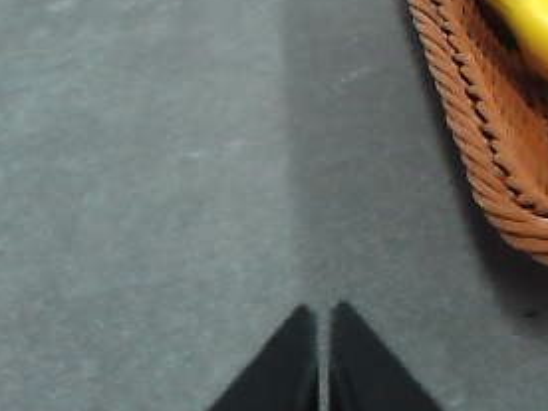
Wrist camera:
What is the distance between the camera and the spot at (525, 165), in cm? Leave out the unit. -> 23
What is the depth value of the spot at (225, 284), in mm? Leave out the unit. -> 315
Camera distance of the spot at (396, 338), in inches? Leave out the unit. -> 11
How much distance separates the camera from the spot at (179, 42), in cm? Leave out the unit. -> 47
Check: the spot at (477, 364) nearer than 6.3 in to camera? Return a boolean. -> False
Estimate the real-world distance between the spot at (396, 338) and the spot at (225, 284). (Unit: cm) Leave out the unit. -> 7
